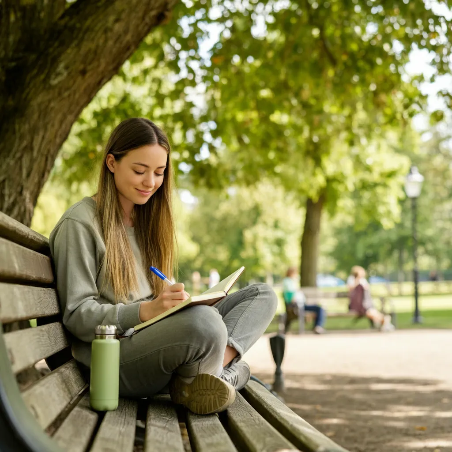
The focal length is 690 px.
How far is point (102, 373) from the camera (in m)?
2.471
